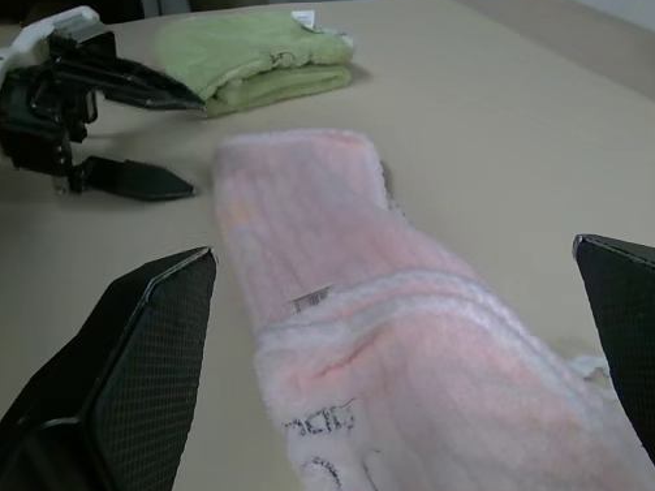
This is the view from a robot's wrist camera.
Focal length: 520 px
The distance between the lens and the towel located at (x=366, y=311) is 0.246 m.
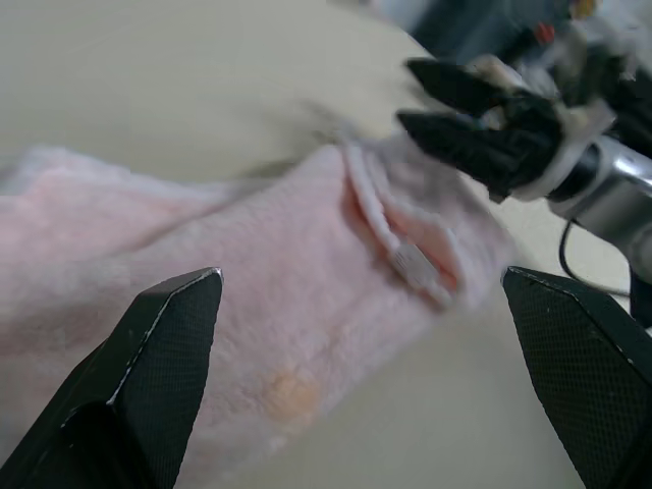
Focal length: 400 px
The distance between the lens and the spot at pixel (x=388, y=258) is 0.210 m.
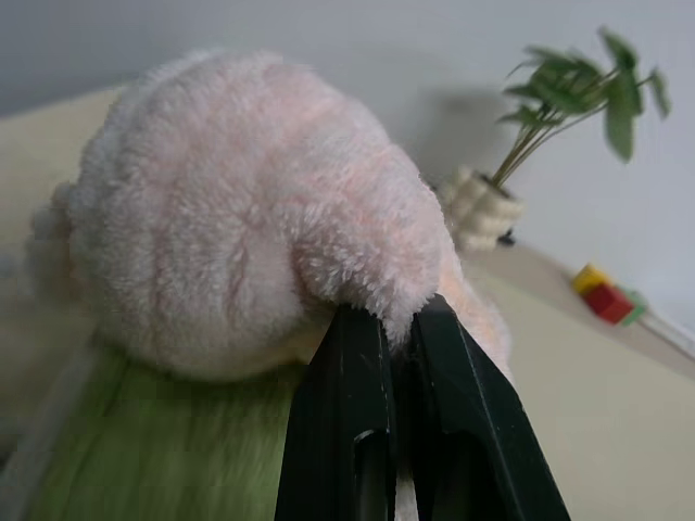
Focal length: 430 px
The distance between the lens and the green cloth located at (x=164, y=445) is 0.097 m.
